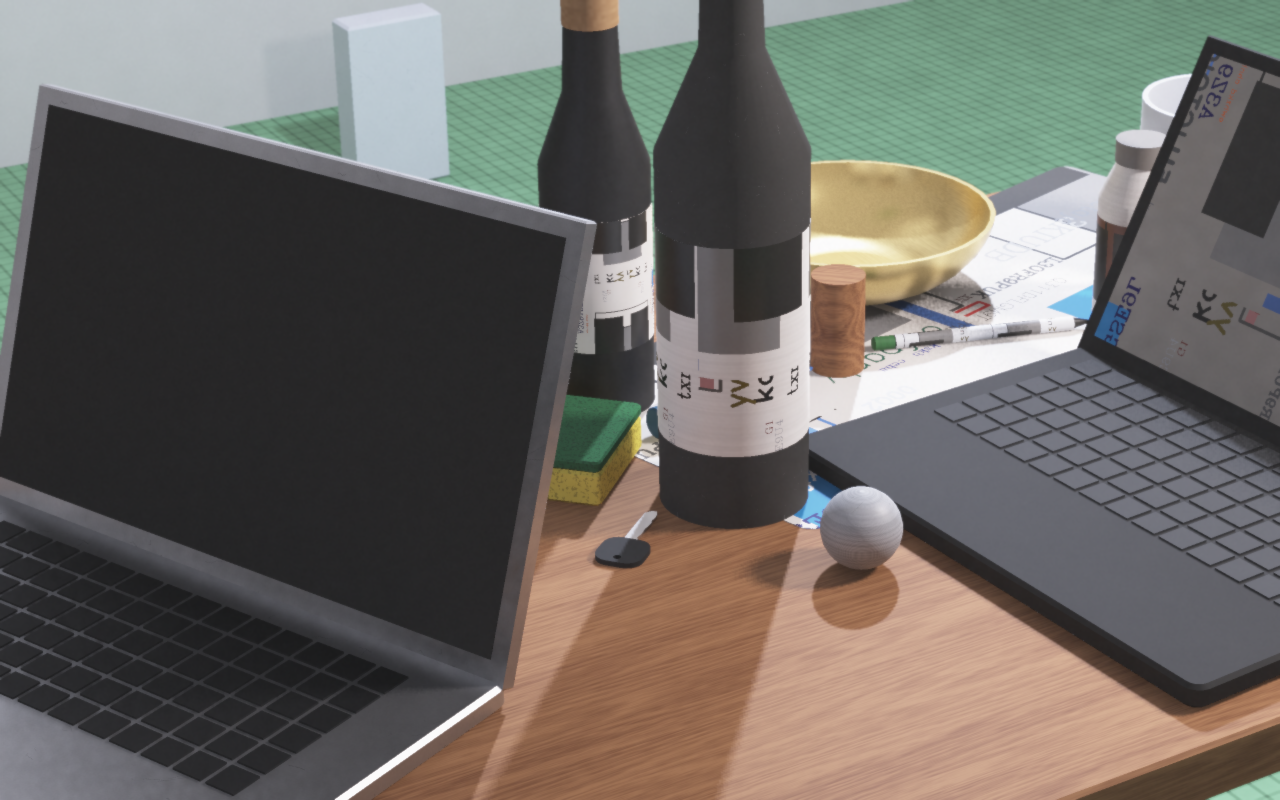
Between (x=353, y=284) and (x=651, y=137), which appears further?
(x=651, y=137)

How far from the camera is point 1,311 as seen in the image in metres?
3.38

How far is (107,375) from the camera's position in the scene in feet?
4.22

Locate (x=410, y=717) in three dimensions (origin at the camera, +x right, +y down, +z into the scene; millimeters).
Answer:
(-99, 137, 1136)

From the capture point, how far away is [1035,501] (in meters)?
1.30

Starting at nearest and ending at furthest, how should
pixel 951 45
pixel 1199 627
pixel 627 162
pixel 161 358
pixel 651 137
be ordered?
1. pixel 1199 627
2. pixel 161 358
3. pixel 627 162
4. pixel 651 137
5. pixel 951 45

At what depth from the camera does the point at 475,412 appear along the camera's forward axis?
1.16m

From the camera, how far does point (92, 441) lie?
1.29 metres

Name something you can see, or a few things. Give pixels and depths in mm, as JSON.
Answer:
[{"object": "bottle", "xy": [607, 192], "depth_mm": 1366}, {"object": "cylinder", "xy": [837, 320], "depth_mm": 1450}]

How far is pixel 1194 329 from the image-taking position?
4.617ft

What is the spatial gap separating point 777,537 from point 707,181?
0.19 meters

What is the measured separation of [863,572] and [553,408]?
0.21m

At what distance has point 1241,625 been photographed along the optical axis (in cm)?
119.1

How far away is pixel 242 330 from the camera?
1237 mm

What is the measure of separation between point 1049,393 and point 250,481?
0.44m

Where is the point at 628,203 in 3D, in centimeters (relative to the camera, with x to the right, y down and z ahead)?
(-0.6, -10.2, 137.4)

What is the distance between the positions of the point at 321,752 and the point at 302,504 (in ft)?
0.49

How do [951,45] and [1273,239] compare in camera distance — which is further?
[951,45]
